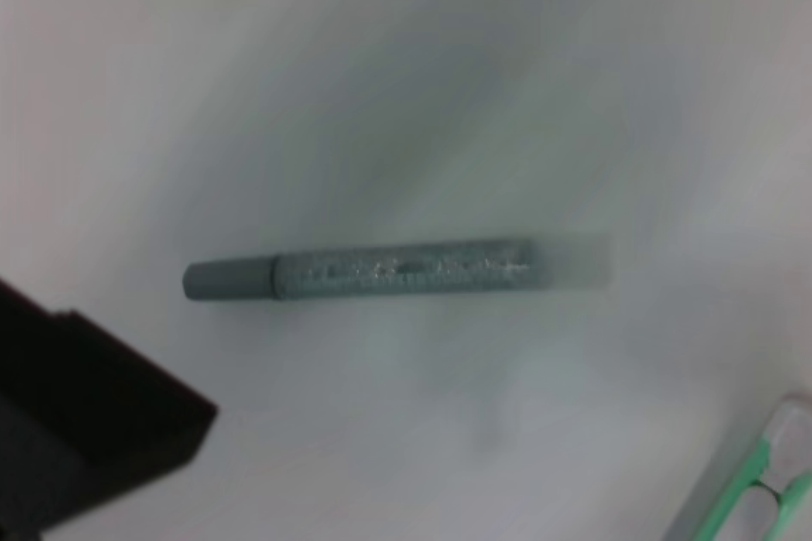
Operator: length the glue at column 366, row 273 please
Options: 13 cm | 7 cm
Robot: 13 cm
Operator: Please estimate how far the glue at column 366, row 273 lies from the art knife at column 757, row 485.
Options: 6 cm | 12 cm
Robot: 12 cm
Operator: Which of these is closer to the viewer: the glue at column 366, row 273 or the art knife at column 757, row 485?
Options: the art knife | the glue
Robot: the art knife
